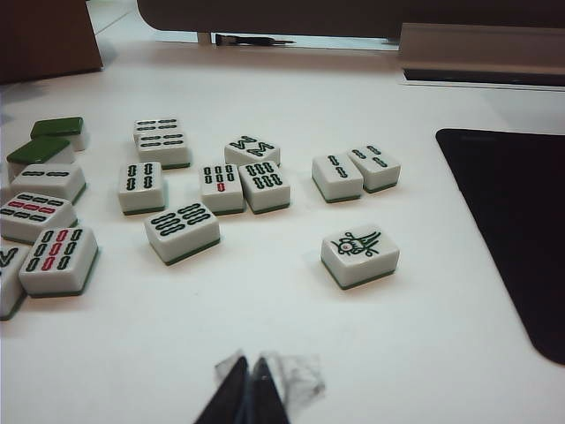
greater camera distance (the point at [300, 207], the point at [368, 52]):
The point at [368, 52]
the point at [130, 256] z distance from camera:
0.29 m
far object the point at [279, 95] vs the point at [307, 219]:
The point at [279, 95]
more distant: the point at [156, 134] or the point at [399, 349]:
The point at [156, 134]
